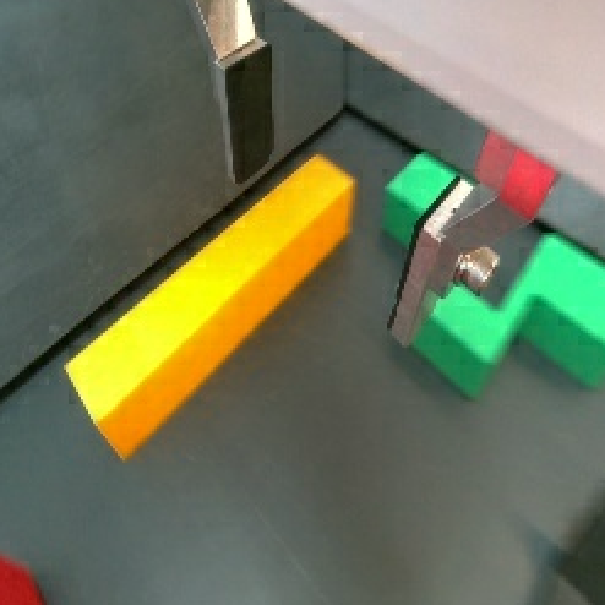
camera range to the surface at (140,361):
205 mm
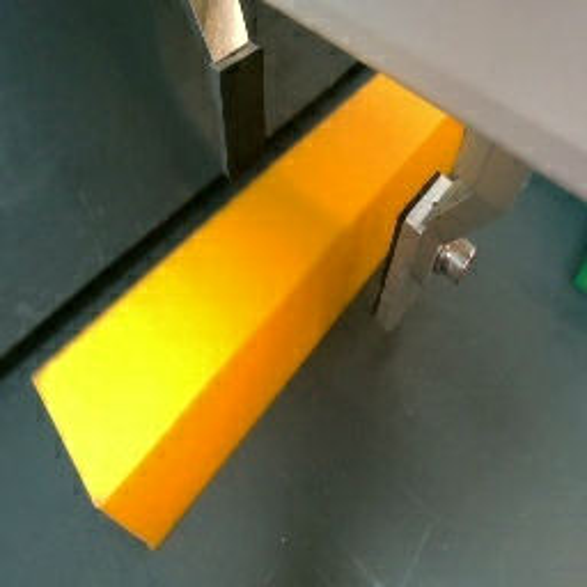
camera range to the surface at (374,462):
118 mm
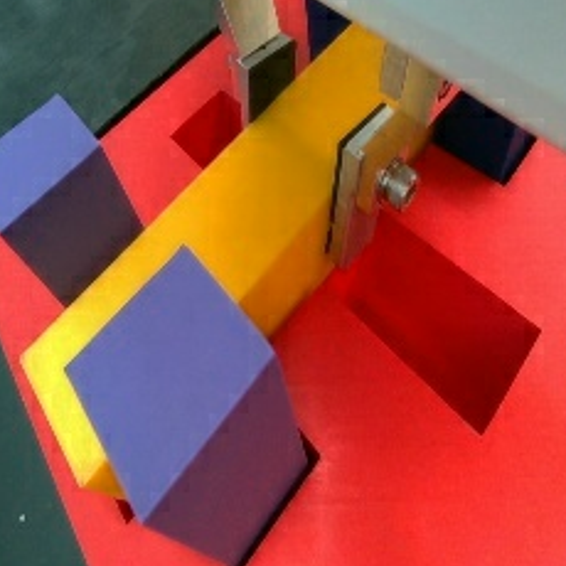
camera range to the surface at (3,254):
174 mm
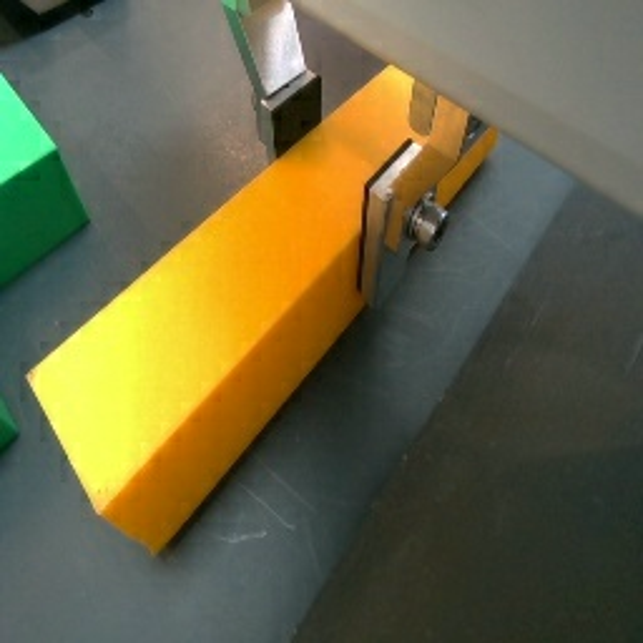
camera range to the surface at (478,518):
95 mm
